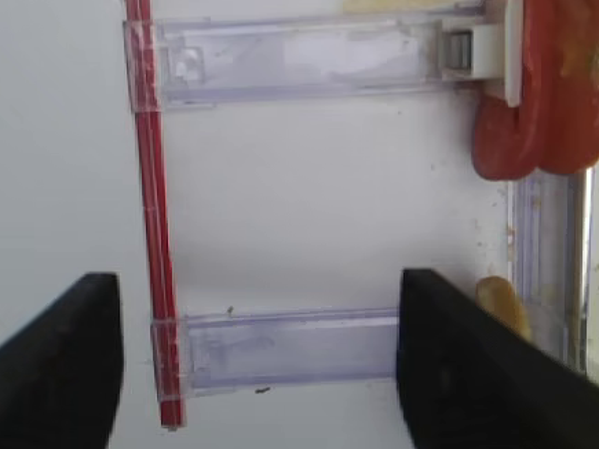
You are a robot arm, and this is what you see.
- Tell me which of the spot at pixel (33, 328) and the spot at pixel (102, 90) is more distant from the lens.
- The spot at pixel (102, 90).
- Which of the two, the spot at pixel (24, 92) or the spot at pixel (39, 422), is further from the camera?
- The spot at pixel (24, 92).
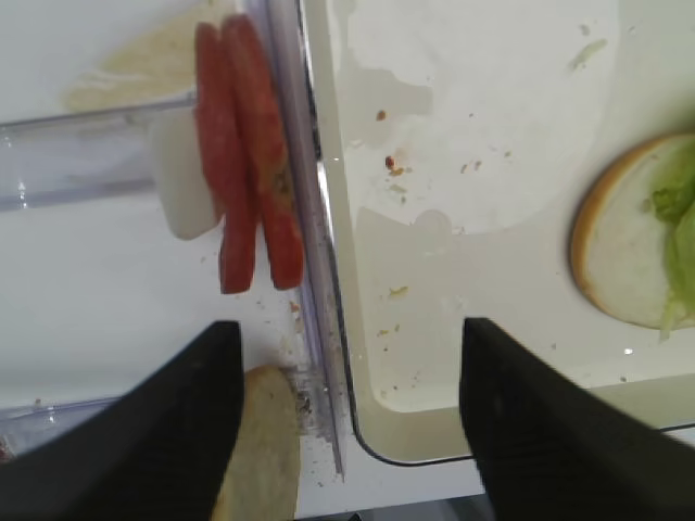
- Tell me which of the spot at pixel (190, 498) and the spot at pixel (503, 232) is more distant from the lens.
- The spot at pixel (503, 232).
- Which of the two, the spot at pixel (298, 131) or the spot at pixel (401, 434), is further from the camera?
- The spot at pixel (401, 434).
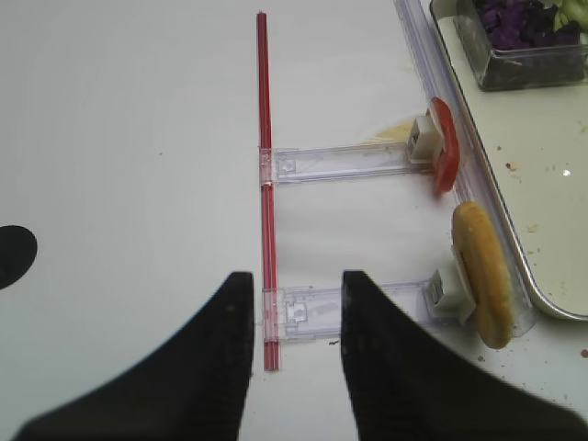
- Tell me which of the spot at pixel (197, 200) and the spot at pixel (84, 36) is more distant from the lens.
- The spot at pixel (84, 36).
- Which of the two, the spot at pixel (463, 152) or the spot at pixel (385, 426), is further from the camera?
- The spot at pixel (463, 152).
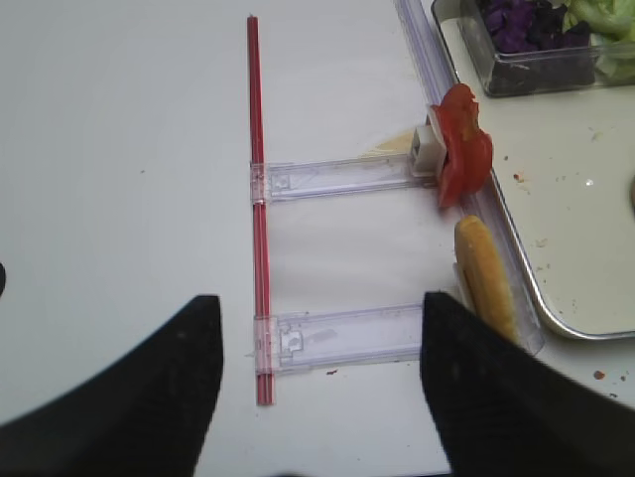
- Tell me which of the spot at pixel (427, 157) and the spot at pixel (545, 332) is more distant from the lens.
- The spot at pixel (427, 157).
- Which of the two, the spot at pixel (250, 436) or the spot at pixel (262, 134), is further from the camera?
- The spot at pixel (262, 134).
